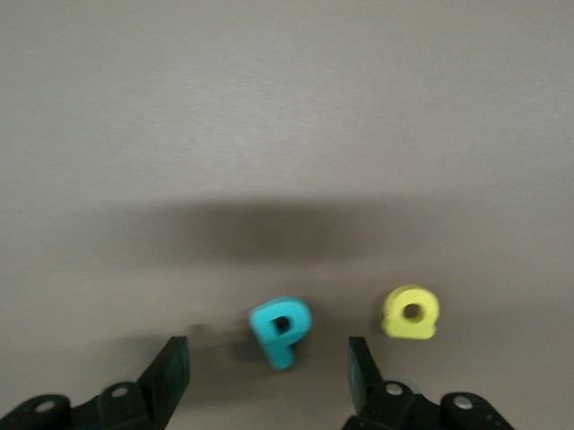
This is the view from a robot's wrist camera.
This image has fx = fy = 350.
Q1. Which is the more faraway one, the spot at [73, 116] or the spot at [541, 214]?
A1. From the camera's viewpoint, the farther of the spot at [73, 116] and the spot at [541, 214] is the spot at [541, 214].

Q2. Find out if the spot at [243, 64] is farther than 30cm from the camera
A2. No.

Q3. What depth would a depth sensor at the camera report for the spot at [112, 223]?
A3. From the viewpoint of this photo, the spot at [112, 223] is 15.9cm away.

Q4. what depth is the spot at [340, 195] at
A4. From the lens, the spot at [340, 195] is about 16.5cm away.

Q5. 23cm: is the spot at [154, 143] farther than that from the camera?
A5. No.

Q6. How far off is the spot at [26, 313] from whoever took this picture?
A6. The distance between the lens and the spot at [26, 313] is 16.1cm.

